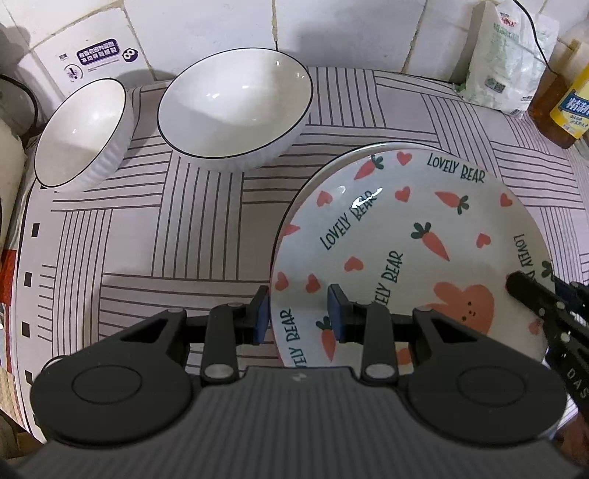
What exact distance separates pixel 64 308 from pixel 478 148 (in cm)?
43.9

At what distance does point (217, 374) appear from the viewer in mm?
62

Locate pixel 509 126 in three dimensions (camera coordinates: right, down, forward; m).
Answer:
(0.261, -0.134, 0.256)

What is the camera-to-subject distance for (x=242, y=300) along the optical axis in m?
0.194

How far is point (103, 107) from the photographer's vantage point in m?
0.206

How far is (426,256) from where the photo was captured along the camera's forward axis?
19.1cm

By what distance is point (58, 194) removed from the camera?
0.716 ft

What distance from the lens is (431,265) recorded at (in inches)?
7.47

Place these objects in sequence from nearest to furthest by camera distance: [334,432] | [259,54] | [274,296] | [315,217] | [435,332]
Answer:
1. [334,432]
2. [435,332]
3. [274,296]
4. [315,217]
5. [259,54]

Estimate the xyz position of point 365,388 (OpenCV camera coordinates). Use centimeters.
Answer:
(1.6, 3.6, 5.8)

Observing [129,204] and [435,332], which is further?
[129,204]

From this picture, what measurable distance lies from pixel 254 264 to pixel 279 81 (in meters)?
0.148

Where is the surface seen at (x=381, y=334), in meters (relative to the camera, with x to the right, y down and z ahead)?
(0.026, 0.031, 0.081)

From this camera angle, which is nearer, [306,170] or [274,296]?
[274,296]

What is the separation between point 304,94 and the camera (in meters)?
0.187

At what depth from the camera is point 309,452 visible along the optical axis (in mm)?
40

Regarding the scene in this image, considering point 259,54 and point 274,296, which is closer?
point 274,296

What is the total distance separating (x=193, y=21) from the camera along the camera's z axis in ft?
0.661

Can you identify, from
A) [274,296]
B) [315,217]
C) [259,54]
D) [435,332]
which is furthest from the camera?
[259,54]

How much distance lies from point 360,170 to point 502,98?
0.221m

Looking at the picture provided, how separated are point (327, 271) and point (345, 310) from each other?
0.061m

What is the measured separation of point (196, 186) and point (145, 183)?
0.052 m

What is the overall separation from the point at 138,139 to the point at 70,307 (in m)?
0.176
